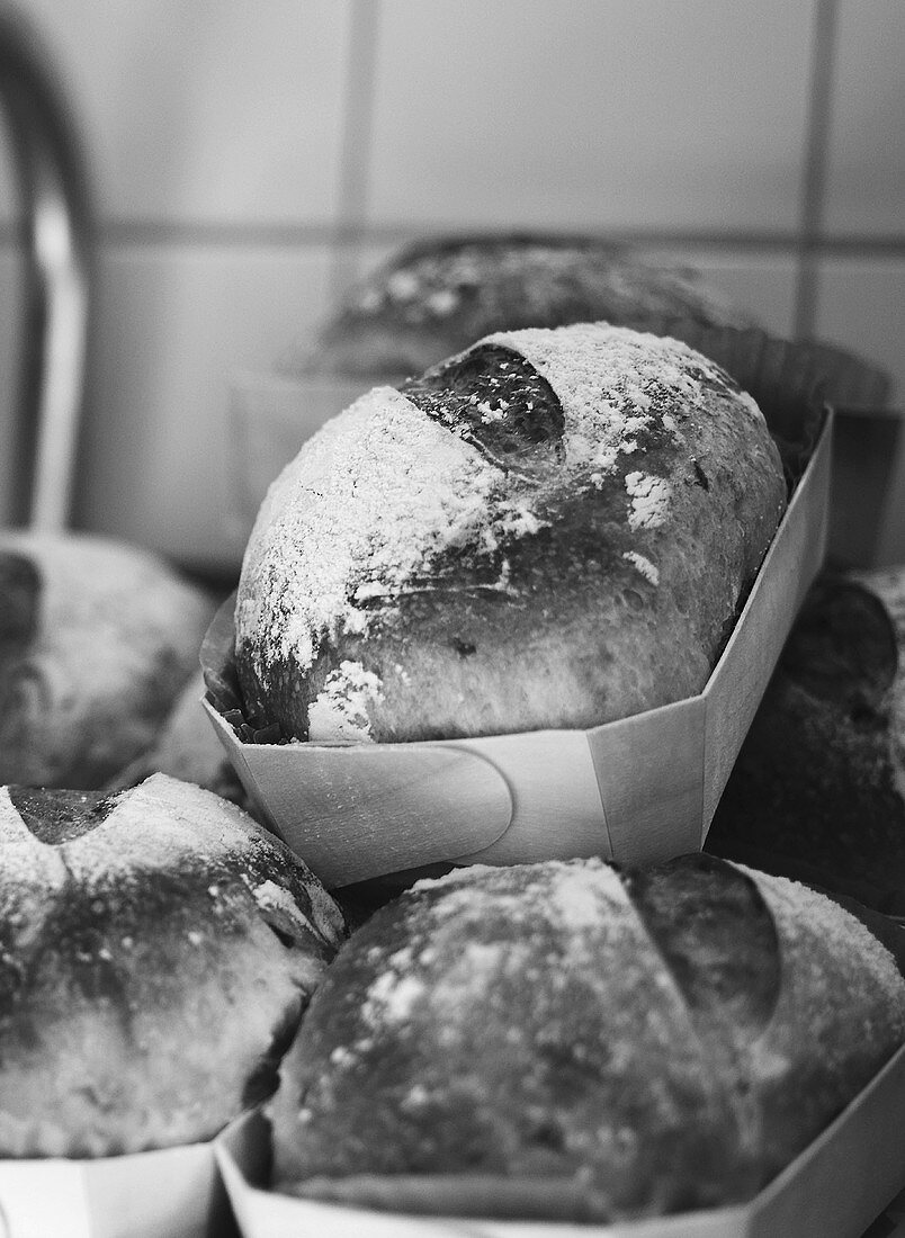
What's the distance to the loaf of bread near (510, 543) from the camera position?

Roughly 18.1 inches.

